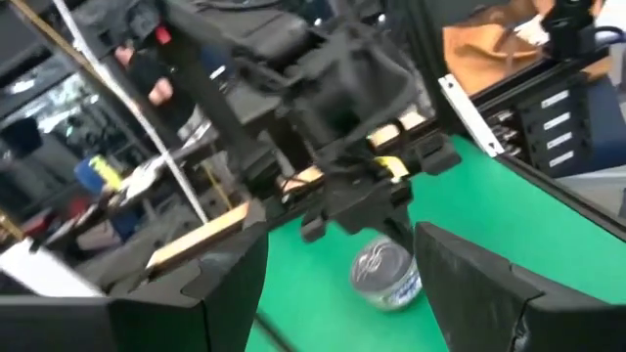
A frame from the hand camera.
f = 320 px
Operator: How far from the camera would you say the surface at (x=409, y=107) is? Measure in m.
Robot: ~0.238 m.
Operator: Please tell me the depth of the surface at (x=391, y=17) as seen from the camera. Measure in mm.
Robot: ~469 mm.
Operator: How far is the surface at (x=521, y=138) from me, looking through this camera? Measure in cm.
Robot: ~57.6 cm.
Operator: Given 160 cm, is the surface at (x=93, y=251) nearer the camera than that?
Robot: No.
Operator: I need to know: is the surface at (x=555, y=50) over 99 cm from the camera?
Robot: No.
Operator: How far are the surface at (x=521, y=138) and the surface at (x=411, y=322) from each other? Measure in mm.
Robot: ~430 mm.
